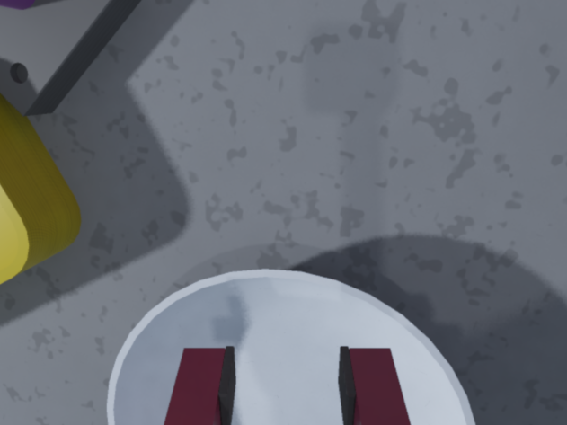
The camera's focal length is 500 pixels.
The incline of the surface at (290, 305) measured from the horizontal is 29°.
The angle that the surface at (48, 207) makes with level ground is 90°.
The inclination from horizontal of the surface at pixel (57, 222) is 90°.
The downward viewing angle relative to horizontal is 72°.
